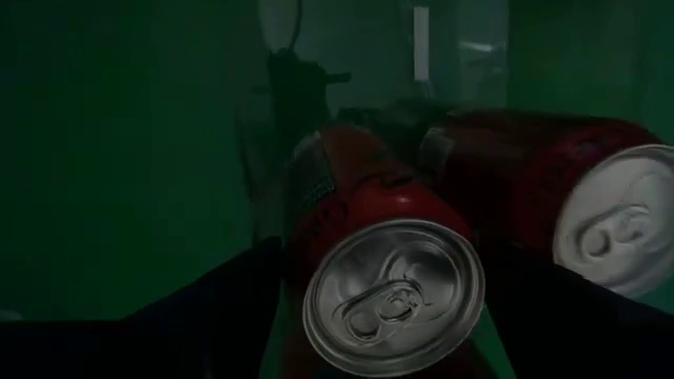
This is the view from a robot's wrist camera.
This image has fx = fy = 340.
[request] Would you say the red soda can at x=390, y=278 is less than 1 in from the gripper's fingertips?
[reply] Yes.
